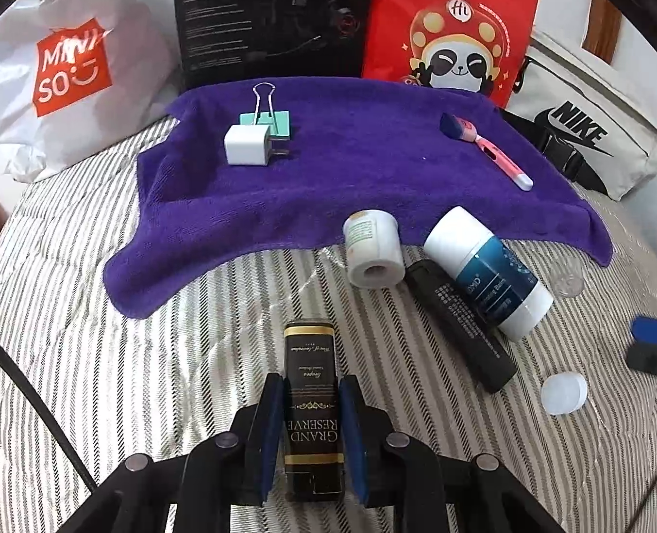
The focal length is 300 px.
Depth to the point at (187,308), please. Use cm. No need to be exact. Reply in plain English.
Seen from the camera, the point at (187,308) lies at a depth of 14 centimeters.
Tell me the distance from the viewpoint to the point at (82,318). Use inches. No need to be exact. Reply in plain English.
In camera coordinates, the point at (82,318) has a depth of 5 inches.
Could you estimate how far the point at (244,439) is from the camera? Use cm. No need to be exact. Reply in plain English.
The point at (244,439) is at a depth of 7 centimeters.
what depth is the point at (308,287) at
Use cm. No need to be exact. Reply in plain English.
The point at (308,287) is at a depth of 15 centimeters.
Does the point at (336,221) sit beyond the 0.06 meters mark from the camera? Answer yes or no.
Yes
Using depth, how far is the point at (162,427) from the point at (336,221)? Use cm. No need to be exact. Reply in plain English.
The actual distance between the point at (162,427) and the point at (336,221) is close to 13 centimeters.
